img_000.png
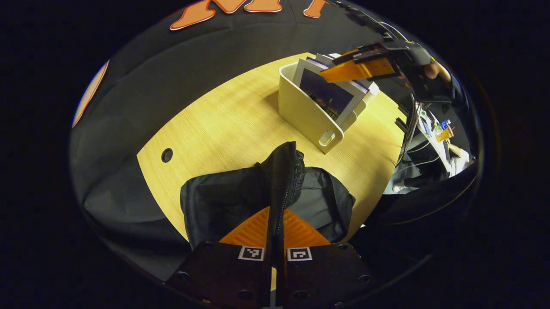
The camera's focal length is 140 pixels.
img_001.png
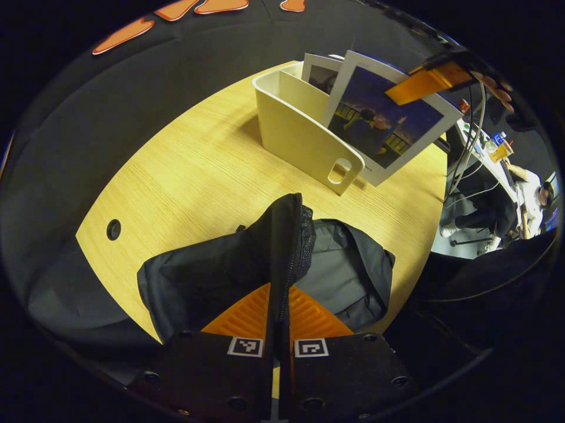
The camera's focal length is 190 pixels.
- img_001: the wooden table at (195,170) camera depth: 40.1 cm.
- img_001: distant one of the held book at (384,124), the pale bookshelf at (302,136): The pale bookshelf.
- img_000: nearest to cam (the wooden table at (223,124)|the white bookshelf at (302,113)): The white bookshelf.
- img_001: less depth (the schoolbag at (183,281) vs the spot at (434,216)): The schoolbag at (183,281).
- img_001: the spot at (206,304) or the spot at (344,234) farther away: The spot at (344,234).
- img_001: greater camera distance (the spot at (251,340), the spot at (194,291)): The spot at (194,291).
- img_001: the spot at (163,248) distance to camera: 33.3 cm.
